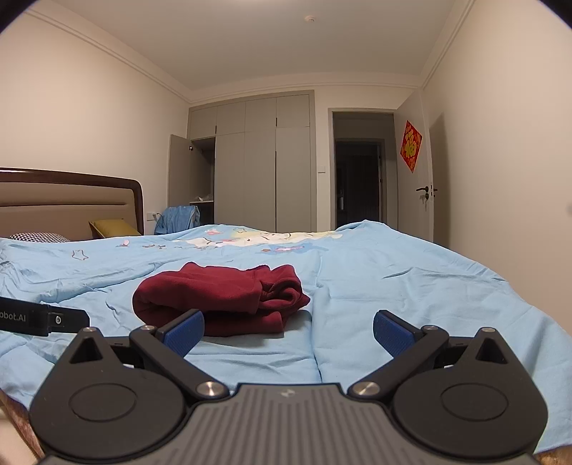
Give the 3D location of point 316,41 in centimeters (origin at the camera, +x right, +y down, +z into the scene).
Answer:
(28.0, -219.6, 218.3)

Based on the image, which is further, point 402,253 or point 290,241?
point 290,241

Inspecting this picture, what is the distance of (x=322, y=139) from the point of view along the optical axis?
3.01 m

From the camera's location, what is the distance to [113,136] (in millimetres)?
2051

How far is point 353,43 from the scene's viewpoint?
2.17 metres

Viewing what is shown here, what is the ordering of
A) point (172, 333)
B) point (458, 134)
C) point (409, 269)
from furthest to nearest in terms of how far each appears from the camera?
point (458, 134) > point (409, 269) > point (172, 333)

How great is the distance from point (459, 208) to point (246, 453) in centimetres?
266.0

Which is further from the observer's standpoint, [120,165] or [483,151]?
[120,165]

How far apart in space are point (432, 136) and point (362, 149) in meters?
1.90

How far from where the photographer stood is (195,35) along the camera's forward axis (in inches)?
76.29

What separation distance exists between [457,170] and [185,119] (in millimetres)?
3451

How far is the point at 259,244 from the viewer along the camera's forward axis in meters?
1.24

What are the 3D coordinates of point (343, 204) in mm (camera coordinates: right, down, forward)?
(914, -756, 4477)

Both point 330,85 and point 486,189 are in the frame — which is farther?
point 330,85

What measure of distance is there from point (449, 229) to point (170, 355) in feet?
9.33

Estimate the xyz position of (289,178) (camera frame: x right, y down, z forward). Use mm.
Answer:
(-15, -836, 3121)

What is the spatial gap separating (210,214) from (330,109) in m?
2.08

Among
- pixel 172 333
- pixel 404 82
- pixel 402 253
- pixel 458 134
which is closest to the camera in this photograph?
pixel 172 333

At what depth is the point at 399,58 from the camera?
2.31 m

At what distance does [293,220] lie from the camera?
10.413 feet

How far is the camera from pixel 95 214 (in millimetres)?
1719

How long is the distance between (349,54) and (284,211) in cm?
208.3

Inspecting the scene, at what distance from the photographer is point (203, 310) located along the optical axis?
0.31 metres
